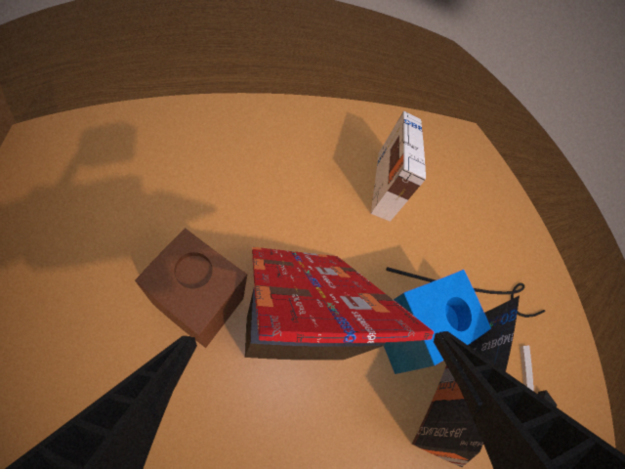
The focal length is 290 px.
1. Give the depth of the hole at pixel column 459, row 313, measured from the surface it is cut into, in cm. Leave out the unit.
2.0
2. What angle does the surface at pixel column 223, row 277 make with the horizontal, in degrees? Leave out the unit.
0
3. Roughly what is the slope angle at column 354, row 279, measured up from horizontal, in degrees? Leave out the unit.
50
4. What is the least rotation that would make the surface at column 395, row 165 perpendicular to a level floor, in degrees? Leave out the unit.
0
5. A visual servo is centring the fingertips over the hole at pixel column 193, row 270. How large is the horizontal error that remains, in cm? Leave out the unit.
8.9
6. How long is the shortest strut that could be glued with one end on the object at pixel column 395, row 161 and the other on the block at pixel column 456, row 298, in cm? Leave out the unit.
9.9
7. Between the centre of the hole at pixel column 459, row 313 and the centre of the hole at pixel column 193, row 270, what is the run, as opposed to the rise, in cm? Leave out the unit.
22.6
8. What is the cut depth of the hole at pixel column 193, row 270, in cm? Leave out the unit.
0.6
